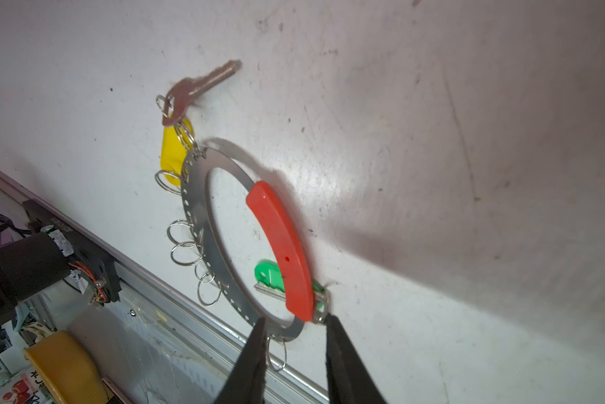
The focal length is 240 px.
[request] If the image were flipped top-to-bottom, would the green-tagged key @ (268, 275) lie to the right or left of the yellow tag @ (172, 151)?
[reply] right
[request] Excluding the object nearer the right edge of the view, which one remains, the red curved segment @ (279, 241) or the yellow tag @ (172, 151)?
[reply] the yellow tag
